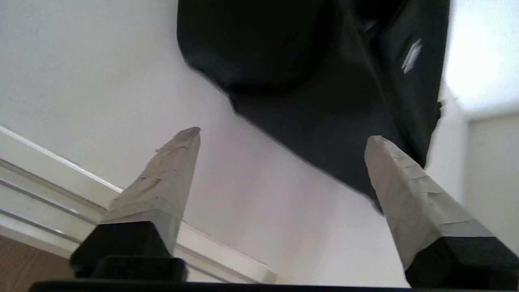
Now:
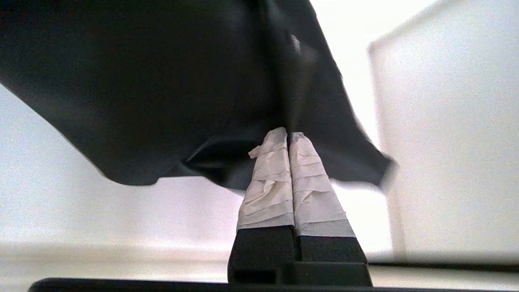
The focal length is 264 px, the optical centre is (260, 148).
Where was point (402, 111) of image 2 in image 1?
[496, 195]
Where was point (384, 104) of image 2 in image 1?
[474, 180]
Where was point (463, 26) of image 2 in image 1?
out of view
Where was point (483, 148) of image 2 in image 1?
out of view
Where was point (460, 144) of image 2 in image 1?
out of view
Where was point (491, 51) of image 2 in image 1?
out of view
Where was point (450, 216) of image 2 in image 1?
out of view
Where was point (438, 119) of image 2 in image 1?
out of view
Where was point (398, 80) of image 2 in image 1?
[499, 159]
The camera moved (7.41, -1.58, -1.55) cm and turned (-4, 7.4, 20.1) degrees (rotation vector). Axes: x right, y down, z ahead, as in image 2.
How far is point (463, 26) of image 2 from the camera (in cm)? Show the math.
Same point in image 1: out of view, so can't triangulate
Estimated depth ~ 52.2 cm
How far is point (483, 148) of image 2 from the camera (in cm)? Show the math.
Same point in image 1: out of view, so can't triangulate
Estimated depth ~ 43.5 cm
